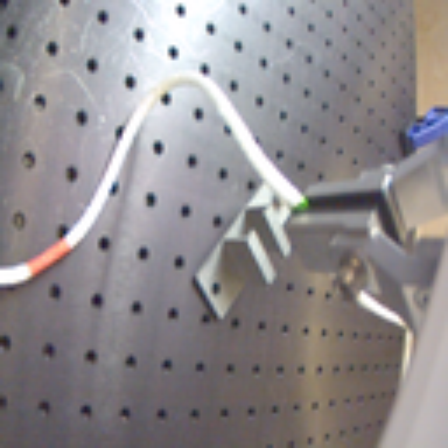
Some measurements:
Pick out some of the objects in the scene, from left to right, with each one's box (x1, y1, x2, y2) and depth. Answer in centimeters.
1. gray metal bracket: [196, 186, 290, 318], 23.6 cm
2. blue plastic object: [406, 108, 448, 150], 38.7 cm

